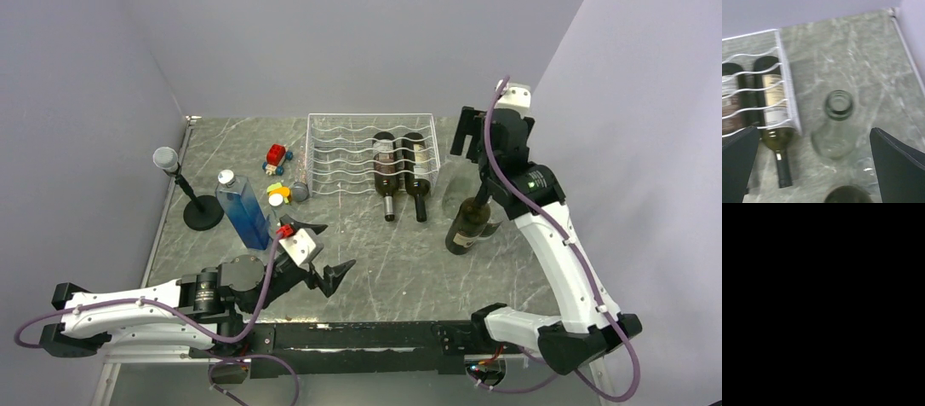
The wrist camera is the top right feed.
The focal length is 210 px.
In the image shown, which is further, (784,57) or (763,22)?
(763,22)

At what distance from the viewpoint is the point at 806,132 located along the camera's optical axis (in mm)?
508

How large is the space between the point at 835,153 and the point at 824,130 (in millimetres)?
60

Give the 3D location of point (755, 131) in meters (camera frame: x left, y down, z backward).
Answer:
(0.047, 0.020, -0.144)

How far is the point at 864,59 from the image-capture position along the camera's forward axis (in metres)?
0.580

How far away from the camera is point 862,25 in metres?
0.622

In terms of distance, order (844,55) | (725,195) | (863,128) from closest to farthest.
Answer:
(725,195) < (863,128) < (844,55)

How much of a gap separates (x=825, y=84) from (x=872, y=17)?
26.3cm

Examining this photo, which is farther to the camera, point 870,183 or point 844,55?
point 844,55

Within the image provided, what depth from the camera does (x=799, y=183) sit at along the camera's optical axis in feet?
1.526

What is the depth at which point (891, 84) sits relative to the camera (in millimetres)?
552

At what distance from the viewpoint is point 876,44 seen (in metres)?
0.598

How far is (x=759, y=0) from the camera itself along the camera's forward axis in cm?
52.6

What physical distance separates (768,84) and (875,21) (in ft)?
1.241

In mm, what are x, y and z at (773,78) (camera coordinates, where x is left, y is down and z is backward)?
(112, -52, -470)

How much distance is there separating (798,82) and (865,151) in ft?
0.792

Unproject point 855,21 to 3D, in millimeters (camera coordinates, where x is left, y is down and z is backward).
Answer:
(-93, -237, -628)

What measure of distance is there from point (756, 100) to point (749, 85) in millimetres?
42

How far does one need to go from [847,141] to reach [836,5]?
375 millimetres

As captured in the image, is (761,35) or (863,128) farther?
(761,35)

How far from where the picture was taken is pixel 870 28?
24.34 inches

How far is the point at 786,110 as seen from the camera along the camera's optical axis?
1.467ft

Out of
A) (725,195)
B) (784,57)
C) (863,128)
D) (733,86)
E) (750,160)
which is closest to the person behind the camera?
(725,195)
